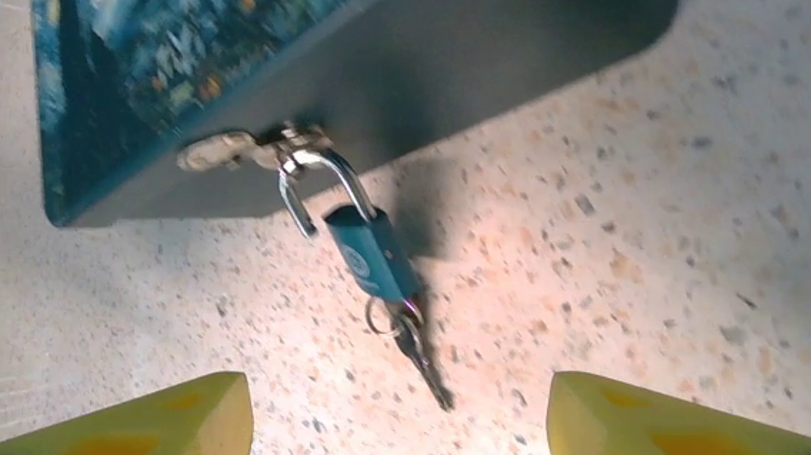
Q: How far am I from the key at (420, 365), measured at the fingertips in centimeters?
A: 7.0
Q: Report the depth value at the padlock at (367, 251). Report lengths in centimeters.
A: 14.8
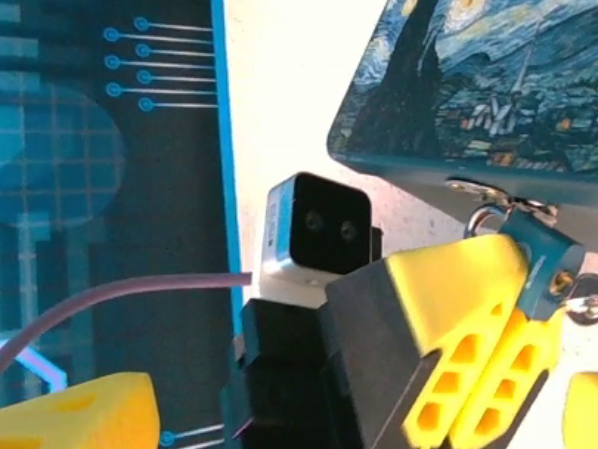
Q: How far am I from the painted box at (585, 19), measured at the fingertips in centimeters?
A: 12.0
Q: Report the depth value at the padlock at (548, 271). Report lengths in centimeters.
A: 15.9
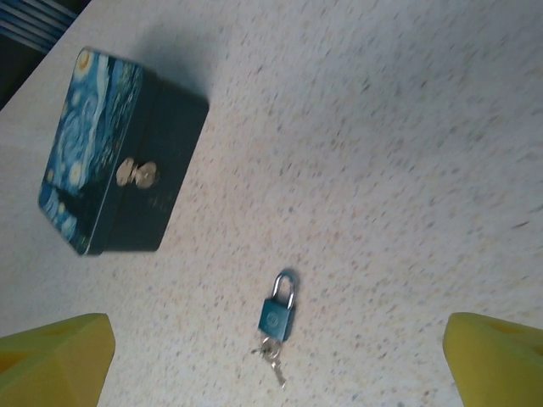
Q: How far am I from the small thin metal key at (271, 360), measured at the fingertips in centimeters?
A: 17.8
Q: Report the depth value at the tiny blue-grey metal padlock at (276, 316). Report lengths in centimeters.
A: 24.5
